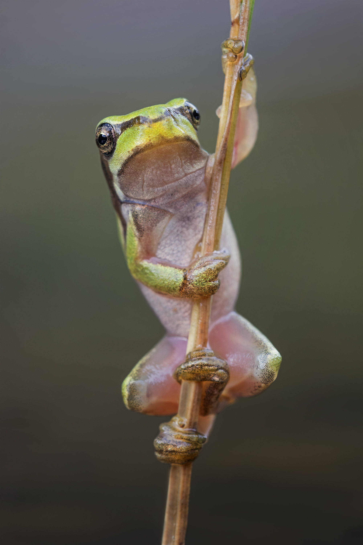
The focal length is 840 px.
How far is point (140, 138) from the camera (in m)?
0.093
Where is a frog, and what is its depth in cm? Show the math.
Location: (174, 246)
Edge pixels: (160, 104), (207, 431)
Size in the image = √((207 − 160)² + (431 − 104)²) = 330 px
Real size ≈ 4.0 cm
Distance from the camera = focal length × real size ÷ size in the image = 840 × 4.0 ÷ 330 = 10.2 cm
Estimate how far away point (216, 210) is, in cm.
9.5
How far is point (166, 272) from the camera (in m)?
0.098
